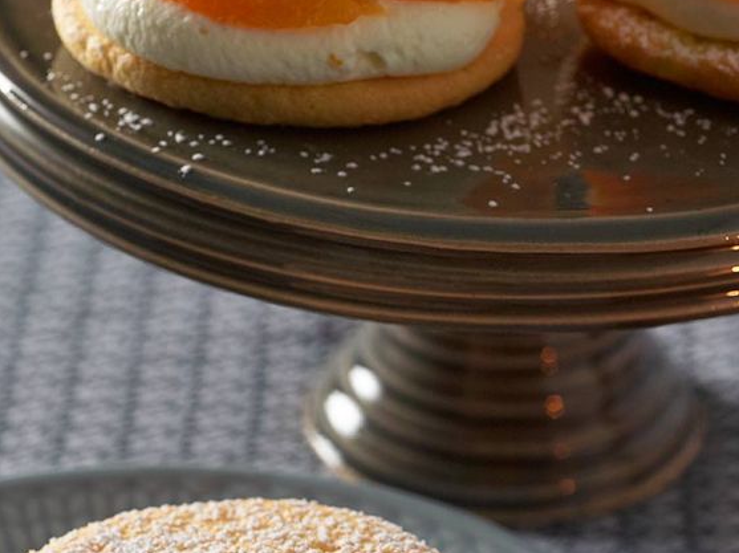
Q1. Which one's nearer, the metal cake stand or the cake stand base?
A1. The metal cake stand.

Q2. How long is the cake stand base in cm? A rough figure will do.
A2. 7 centimeters.

